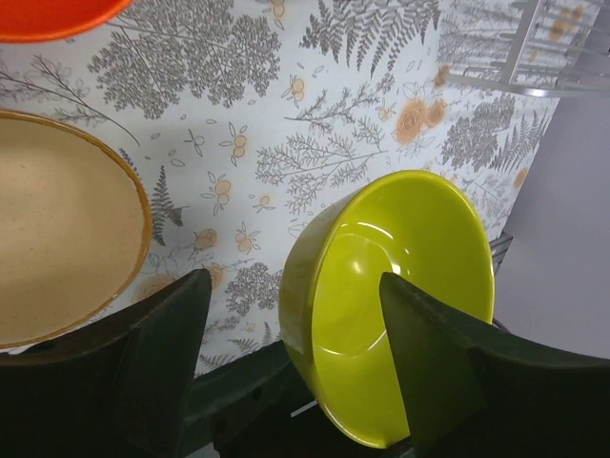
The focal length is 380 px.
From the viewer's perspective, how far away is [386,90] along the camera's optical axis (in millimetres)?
337

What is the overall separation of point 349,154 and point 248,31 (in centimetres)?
14.6

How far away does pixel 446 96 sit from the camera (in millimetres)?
397

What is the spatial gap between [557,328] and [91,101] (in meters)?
0.83

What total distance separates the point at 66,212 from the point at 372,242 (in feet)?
0.56

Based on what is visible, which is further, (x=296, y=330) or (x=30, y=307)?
(x=30, y=307)

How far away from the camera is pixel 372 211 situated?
18.5cm

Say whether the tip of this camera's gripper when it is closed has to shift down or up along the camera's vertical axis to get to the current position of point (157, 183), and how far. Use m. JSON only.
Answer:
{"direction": "up", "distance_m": 0.050}

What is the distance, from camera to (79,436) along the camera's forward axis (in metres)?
0.07

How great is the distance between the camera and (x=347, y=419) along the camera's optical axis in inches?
5.80

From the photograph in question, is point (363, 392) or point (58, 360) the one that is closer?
point (58, 360)

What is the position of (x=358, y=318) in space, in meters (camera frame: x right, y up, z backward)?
(0.032, -0.044, -0.194)

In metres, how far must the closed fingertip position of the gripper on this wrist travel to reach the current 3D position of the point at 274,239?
0.19

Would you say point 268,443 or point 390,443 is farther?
point 268,443

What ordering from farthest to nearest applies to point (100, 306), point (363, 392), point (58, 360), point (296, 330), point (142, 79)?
point (142, 79) → point (100, 306) → point (363, 392) → point (296, 330) → point (58, 360)

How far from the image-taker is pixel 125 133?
0.22m

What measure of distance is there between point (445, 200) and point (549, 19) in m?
0.44

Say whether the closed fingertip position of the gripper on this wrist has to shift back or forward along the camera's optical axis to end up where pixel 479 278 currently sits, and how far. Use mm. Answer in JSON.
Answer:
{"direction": "forward", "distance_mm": 36}

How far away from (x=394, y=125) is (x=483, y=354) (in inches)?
13.03

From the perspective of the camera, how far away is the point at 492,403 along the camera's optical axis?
63mm

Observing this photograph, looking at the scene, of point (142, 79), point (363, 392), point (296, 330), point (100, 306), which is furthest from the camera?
point (142, 79)

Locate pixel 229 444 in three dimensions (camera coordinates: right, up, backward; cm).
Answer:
(-4.3, -13.3, -23.3)

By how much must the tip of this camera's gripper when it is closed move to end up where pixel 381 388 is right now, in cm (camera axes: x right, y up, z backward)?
(4.1, -5.6, -2.7)

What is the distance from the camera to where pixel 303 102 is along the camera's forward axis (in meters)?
0.29

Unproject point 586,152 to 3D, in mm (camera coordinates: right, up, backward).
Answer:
(466, 129, -595)

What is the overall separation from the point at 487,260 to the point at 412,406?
4.05 inches

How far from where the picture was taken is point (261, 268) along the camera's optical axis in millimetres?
347
